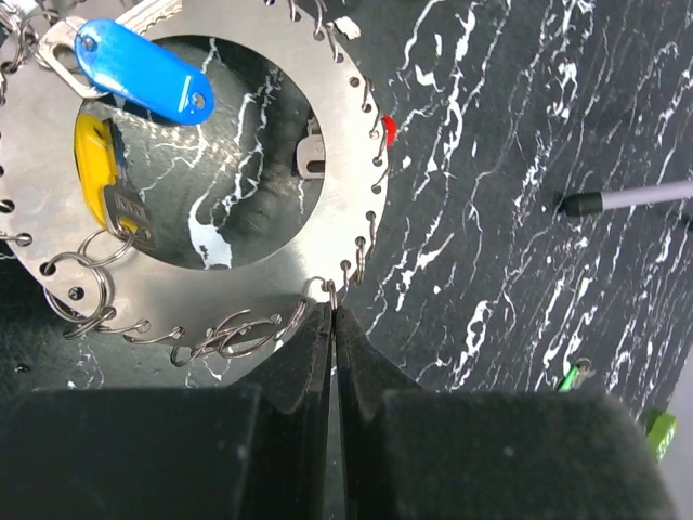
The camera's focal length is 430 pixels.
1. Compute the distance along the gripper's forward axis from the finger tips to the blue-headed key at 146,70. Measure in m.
0.054 meters
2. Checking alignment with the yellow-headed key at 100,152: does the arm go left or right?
left
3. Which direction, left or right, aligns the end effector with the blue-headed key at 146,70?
left
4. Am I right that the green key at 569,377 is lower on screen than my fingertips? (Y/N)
Y
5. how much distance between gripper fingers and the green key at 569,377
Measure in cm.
37.9 centimeters
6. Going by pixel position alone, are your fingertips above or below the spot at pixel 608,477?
above
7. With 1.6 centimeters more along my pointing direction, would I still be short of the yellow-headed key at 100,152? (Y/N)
Y
